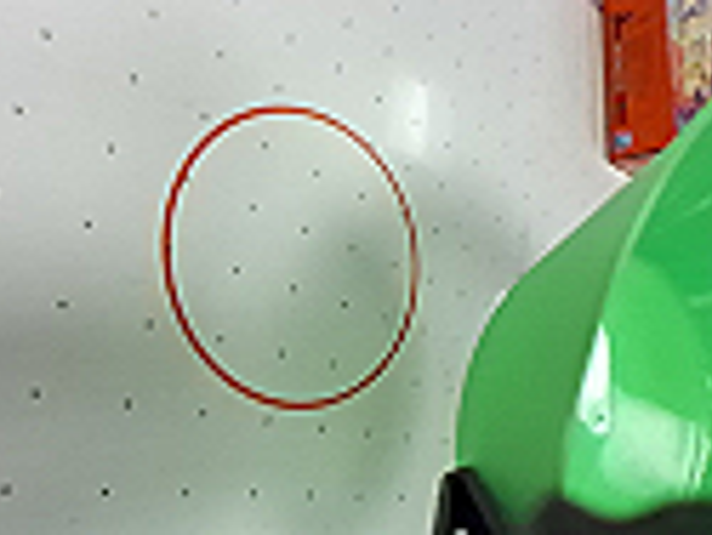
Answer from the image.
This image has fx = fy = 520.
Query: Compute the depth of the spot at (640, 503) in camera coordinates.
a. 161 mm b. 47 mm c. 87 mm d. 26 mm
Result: a
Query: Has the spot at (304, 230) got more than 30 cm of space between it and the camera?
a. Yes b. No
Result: b
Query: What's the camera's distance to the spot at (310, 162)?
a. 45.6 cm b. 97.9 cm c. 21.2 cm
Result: c
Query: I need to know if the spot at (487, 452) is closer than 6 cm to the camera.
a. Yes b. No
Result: b
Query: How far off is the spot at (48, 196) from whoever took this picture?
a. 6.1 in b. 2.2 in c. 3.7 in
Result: a
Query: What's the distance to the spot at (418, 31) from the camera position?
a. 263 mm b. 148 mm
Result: a
